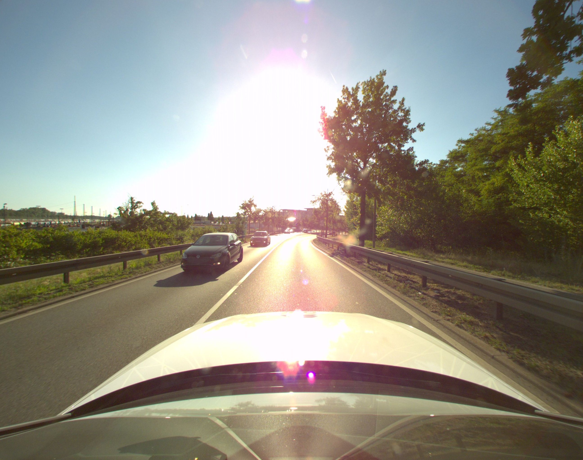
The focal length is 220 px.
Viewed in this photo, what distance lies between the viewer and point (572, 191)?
999 cm

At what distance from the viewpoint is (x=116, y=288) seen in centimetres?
585

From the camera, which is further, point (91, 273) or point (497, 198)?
point (497, 198)

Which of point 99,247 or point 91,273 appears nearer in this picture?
point 91,273

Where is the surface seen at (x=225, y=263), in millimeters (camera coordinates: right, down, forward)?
(-2788, 1364, 8674)

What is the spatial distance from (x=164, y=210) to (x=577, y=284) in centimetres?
2628

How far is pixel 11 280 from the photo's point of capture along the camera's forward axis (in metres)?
4.40

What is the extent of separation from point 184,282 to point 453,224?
1516 cm

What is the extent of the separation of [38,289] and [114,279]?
1.46 m

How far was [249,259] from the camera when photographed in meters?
11.6

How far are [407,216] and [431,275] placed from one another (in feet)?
45.3

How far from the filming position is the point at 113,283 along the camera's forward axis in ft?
20.8

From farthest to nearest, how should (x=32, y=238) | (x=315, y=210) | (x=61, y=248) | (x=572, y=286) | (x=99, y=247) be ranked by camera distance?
(x=315, y=210)
(x=99, y=247)
(x=61, y=248)
(x=32, y=238)
(x=572, y=286)

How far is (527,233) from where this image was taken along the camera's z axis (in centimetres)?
1035

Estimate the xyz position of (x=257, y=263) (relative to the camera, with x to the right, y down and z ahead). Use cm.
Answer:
(-173, 158, 993)

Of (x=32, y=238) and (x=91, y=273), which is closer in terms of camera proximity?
(x=91, y=273)

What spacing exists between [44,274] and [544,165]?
17113 mm

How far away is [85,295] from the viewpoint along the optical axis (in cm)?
532

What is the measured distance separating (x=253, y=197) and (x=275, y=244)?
1567cm

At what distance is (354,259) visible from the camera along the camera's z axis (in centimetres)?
1070

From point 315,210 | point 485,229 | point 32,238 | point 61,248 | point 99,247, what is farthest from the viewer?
point 315,210

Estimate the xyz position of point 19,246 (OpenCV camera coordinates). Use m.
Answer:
(-10.28, 0.66, 8.12)

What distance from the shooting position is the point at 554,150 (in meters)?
9.65
